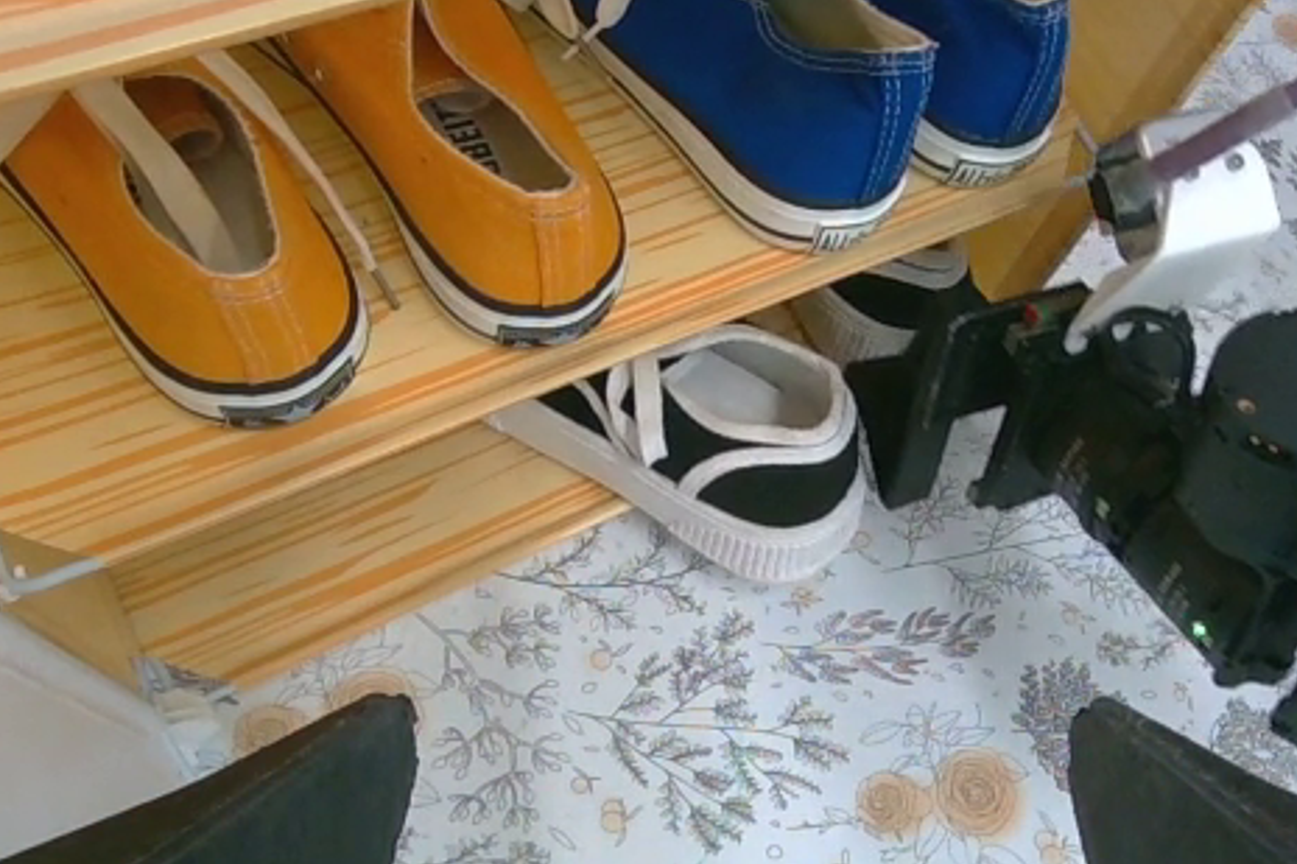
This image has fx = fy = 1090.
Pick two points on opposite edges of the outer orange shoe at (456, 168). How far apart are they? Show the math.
Actual size ≈ 5.9 cm
Endpoints: (393, 209), (559, 105)
Size in the image = √((559 − 393)² + (209 − 105)²) = 196 px
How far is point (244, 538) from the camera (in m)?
0.441
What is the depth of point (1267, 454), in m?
0.301
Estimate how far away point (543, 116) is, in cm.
31.8
